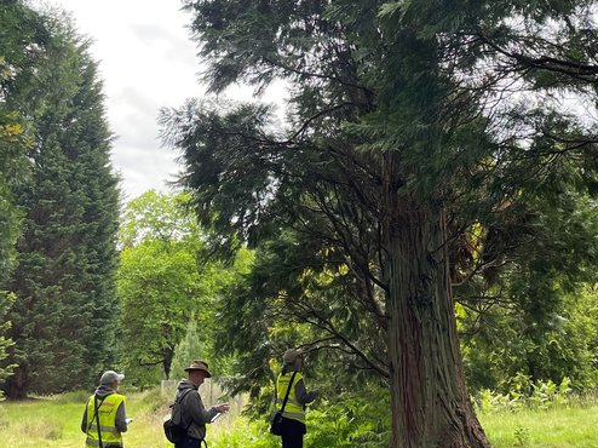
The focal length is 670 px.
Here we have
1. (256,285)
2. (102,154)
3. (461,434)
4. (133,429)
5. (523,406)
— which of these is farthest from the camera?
(102,154)

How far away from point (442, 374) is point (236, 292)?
293 cm

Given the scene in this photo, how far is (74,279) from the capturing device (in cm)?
3035

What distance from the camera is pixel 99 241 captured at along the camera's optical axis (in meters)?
32.2

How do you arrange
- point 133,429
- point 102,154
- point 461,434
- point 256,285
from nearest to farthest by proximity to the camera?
point 461,434 → point 256,285 → point 133,429 → point 102,154

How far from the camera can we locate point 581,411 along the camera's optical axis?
38.2 feet

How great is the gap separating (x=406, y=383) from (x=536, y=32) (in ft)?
13.5

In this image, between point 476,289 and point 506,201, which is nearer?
point 506,201

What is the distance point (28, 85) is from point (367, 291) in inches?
200

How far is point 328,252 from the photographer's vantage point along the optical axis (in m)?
8.89

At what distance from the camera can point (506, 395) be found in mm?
14950

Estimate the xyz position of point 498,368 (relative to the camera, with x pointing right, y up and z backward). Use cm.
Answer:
(444, -322, -1498)

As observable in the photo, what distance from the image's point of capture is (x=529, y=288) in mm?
8830

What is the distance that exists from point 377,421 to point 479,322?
2.01m

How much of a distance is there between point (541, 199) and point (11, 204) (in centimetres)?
668

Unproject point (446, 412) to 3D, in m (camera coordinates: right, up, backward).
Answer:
(1.62, -2.07, -7.43)

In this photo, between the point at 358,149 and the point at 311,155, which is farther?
the point at 311,155

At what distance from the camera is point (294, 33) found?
7.89 metres

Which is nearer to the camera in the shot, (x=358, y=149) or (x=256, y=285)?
(x=358, y=149)

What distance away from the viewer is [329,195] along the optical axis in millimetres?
8598

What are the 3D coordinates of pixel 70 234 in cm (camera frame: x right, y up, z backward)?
(-1035, -46, -3082)

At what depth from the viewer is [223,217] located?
817 cm

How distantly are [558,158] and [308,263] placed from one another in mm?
3706
